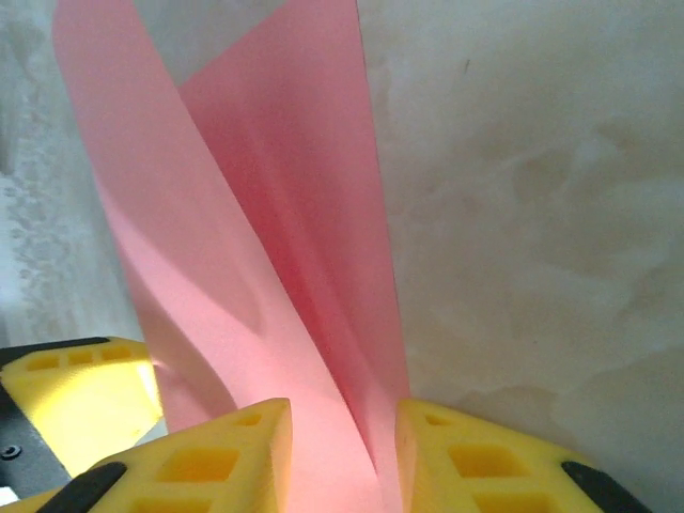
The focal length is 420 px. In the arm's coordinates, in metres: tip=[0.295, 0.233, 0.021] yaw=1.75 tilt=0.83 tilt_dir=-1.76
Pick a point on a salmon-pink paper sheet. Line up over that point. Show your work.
Salmon-pink paper sheet: pixel (238, 179)
Going straight down, the gripper lands at: (377, 401)
Offset right in the picture ≈ -0.053 m
Offset up in the picture ≈ 0.053 m
Picture right, in the arm's axes = (cos(yaw), sin(yaw)) = (cos(1.75), sin(1.75)) = (-0.178, 0.984)
Picture up, in the arm's axes = (-sin(yaw), cos(yaw)) = (-0.984, -0.178)
Move = offset right × picture right + offset up × picture up = -0.053 × (-0.178, 0.984) + 0.053 × (-0.984, -0.178) = (-0.043, -0.062) m
Goal = tip + move = (0.295, 0.233) + (-0.043, -0.062) = (0.252, 0.171) m
Length of the move = √((-0.043)² + (-0.062)²) = 0.075 m
Lined up before moving (within 0.02 m)? 0.075 ≥ 0.02, so no
